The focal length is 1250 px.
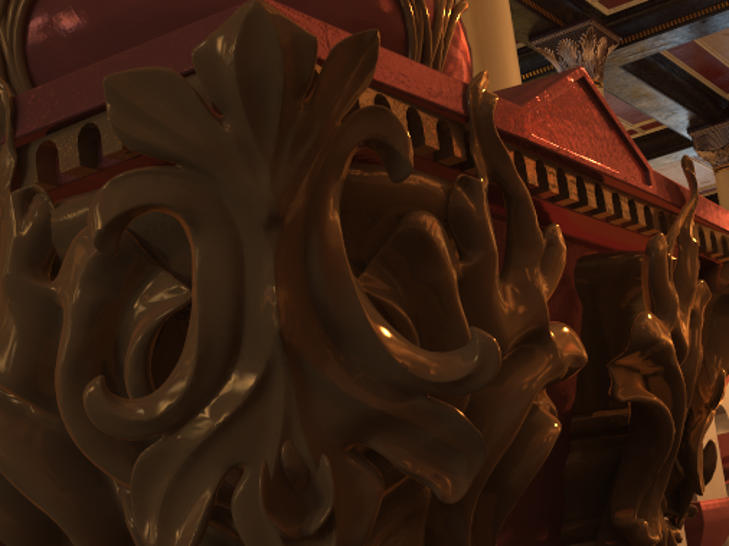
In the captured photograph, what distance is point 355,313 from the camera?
0.45m

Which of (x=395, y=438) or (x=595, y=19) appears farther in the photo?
(x=595, y=19)

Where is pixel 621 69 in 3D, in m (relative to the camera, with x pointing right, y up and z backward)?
(2.63, 2.10, -12.95)

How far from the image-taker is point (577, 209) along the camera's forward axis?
610 mm

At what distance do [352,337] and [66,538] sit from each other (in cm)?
15

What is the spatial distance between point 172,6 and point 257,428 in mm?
243

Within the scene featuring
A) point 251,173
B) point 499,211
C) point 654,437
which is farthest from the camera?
point 654,437

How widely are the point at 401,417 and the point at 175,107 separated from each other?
0.13 metres

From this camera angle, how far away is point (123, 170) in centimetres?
48

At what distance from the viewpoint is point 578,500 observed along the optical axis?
27.3 inches

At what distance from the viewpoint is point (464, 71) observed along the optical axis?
710 mm

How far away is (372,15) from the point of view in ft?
2.10

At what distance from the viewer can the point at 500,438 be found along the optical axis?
508mm

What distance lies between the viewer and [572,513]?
27.4 inches

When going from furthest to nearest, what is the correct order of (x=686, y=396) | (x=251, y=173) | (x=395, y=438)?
1. (x=686, y=396)
2. (x=395, y=438)
3. (x=251, y=173)

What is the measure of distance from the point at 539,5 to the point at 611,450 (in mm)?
11094

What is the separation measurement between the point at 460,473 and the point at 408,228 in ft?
0.32

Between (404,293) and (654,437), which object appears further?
(654,437)

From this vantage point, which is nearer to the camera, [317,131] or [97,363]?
[317,131]

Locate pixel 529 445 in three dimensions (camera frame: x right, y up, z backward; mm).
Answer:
(71, -73, -527)

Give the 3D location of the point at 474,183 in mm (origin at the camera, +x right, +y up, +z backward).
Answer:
(44, 36, -509)

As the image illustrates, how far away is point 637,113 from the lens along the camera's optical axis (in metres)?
15.3
